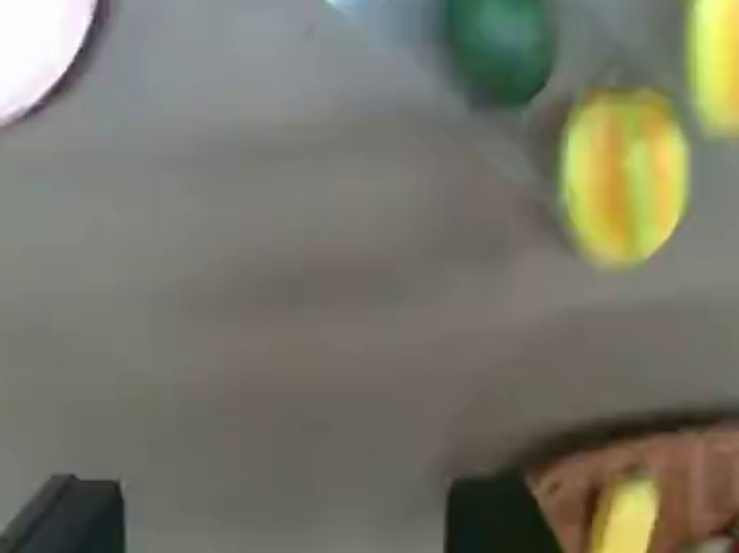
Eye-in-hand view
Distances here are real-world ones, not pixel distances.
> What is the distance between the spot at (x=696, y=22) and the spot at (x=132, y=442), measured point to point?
About 0.447 m.
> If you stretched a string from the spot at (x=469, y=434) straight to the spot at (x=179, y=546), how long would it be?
About 0.237 m.
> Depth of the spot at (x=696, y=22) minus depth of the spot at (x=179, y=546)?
About -0.223 m.
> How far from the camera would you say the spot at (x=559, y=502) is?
About 0.561 m.
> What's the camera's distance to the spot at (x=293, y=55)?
About 0.472 m.
